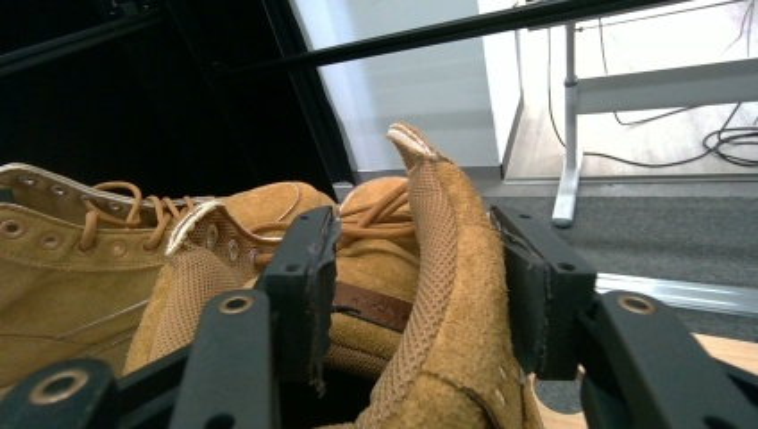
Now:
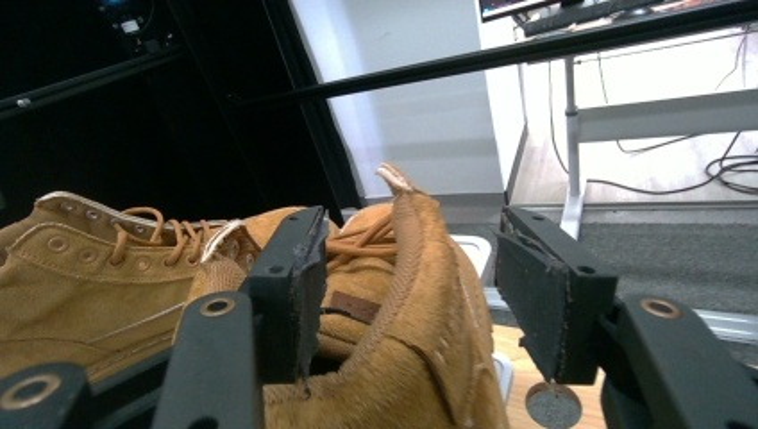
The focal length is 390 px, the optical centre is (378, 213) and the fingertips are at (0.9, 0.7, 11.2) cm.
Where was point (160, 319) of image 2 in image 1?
[136, 306]
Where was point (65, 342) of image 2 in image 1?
[30, 338]
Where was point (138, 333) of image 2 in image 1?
[116, 325]
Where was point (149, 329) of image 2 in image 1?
[128, 320]
